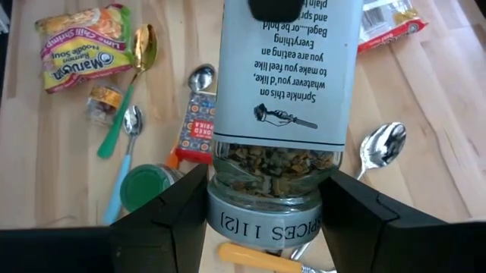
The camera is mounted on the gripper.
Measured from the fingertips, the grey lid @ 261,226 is 34 mm away.
